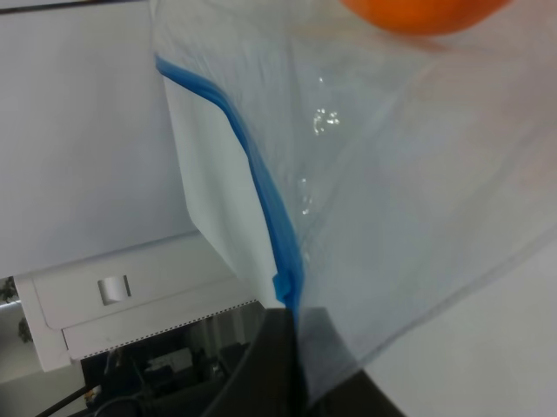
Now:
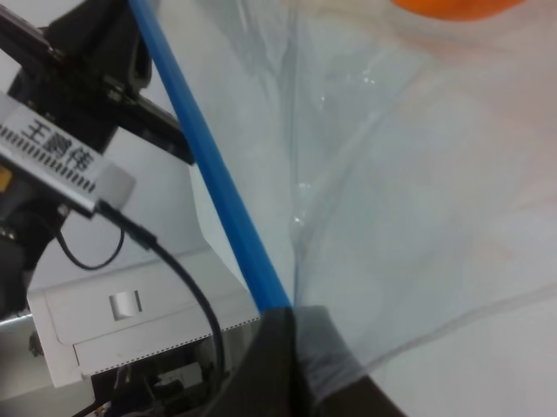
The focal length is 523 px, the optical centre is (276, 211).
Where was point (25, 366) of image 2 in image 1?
[15, 352]
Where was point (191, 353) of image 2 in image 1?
[182, 338]
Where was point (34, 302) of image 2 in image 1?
[22, 287]
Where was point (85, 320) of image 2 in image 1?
[74, 304]
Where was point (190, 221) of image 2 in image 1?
[178, 205]
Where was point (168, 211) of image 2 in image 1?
[156, 195]
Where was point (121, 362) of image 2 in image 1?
[110, 346]
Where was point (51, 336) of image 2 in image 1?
[40, 321]
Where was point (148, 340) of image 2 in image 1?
[137, 325]
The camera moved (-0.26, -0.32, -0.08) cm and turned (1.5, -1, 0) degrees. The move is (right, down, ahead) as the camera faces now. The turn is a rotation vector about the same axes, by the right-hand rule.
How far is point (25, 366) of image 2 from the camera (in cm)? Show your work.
Same point in image 1: (15, 352)
Lens distortion: small
Without the rotation = (15, 352) rotated by (-1.5, 1, 0) degrees = (24, 366)
Parallax in x = 24 − 25 = -1 px, too small to triangulate
Depth by eye ≈ 271.2 cm
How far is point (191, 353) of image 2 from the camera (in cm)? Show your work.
Same point in image 1: (182, 338)
Lens distortion: small
Without the rotation = (182, 338) rotated by (-1.5, 1, 0) degrees = (191, 352)
Parallax in y = 352 − 353 = -1 px, too small to triangulate
Depth by eye ≈ 313.2 cm
